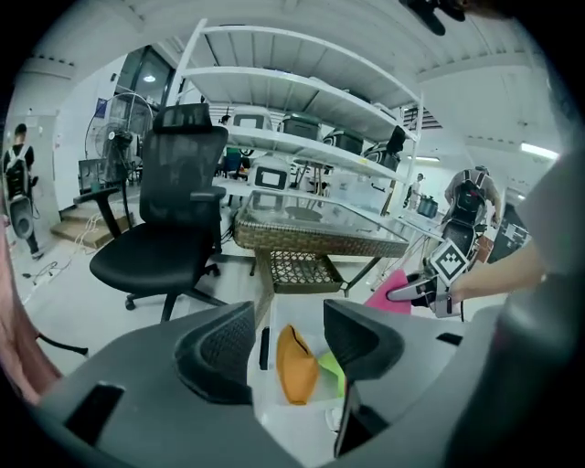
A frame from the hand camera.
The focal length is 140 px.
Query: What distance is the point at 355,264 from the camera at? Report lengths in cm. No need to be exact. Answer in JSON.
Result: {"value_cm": 151}
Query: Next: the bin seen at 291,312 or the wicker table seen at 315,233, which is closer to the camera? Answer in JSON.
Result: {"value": "wicker table"}
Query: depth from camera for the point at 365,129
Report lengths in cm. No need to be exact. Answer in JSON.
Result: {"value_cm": 105}
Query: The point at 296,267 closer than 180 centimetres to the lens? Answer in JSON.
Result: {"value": true}
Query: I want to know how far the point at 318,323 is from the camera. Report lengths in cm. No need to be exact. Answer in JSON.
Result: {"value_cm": 79}
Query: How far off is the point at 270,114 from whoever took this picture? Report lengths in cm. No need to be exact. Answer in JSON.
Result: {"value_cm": 81}
